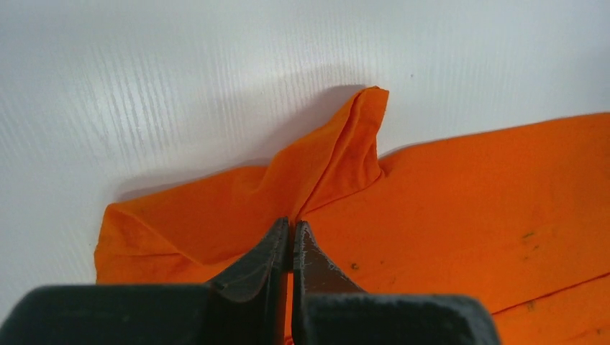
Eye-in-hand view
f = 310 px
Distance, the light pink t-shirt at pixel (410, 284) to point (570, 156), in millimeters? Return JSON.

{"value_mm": null}

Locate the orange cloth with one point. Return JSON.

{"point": [468, 202]}

